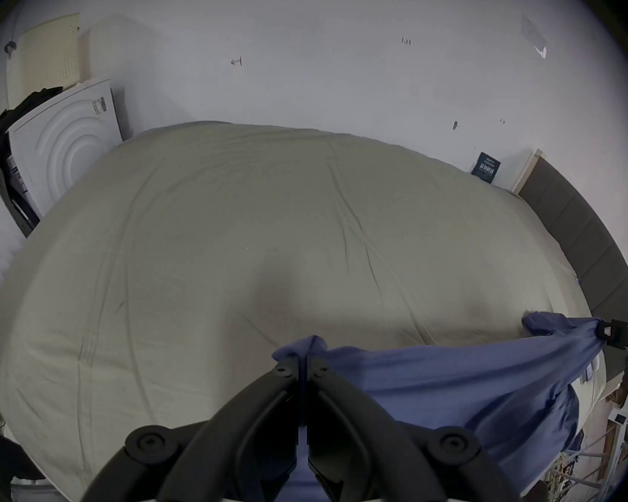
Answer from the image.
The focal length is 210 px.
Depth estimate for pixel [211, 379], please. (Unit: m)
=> 0.174
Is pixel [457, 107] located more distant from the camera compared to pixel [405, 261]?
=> yep
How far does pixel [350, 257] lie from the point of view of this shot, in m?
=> 0.312
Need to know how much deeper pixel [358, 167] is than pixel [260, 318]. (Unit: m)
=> 0.300
